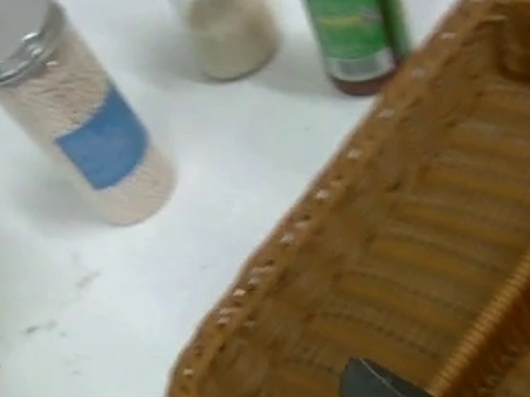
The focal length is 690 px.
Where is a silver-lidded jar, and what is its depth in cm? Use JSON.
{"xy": [30, 56], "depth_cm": 34.9}
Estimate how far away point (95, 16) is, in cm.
60.3
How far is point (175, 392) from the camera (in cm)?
30.8
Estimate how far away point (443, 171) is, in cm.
36.5
